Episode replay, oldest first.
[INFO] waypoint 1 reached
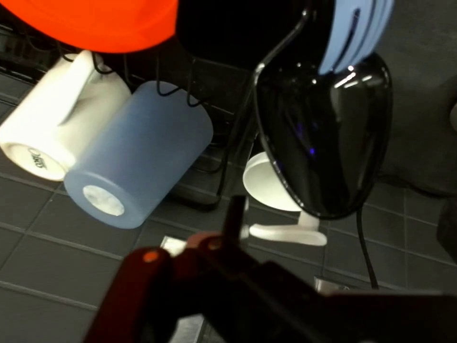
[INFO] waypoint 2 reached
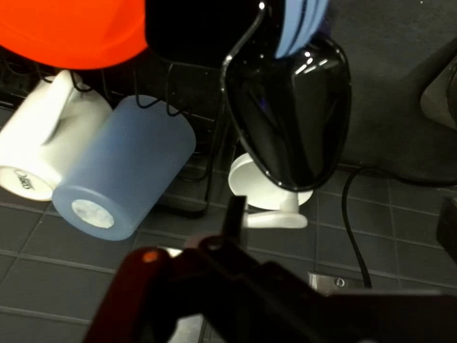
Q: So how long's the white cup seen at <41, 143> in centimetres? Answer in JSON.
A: {"answer_cm": 10.9}
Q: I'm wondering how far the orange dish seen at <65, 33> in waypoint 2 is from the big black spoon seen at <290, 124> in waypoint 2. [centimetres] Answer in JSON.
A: {"answer_cm": 21.0}
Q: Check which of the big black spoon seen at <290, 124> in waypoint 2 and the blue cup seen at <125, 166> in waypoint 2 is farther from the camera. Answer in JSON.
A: {"answer": "blue cup"}
